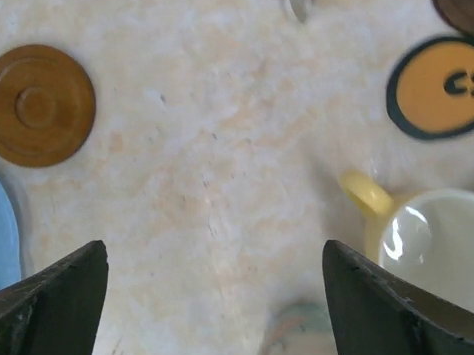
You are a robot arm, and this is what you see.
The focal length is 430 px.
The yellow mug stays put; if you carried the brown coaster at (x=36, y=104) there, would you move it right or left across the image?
right
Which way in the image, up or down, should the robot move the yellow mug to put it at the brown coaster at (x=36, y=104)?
up
